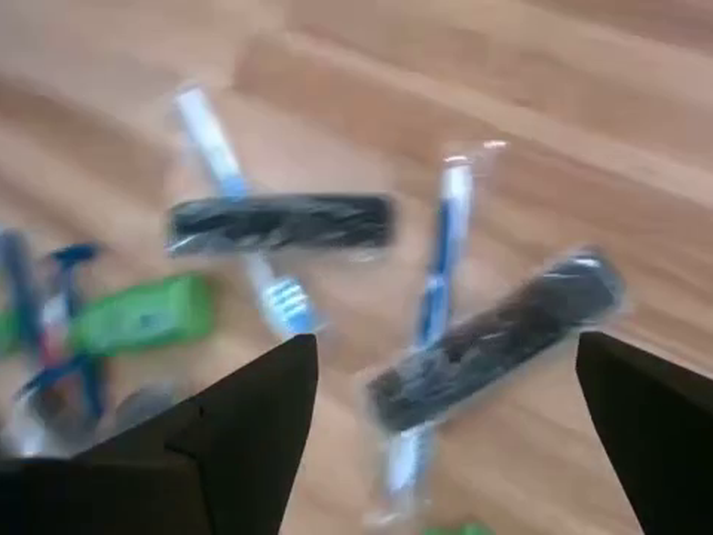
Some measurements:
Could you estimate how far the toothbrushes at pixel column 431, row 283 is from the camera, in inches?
9.4 inches.
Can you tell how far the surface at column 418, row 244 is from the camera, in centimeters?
24.3 centimeters.
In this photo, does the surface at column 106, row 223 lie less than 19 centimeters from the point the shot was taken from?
No.
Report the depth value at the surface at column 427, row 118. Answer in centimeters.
24.0 centimeters.
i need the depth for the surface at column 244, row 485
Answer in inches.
2.8 inches.
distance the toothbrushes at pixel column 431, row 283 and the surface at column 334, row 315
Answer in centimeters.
5.8 centimeters.
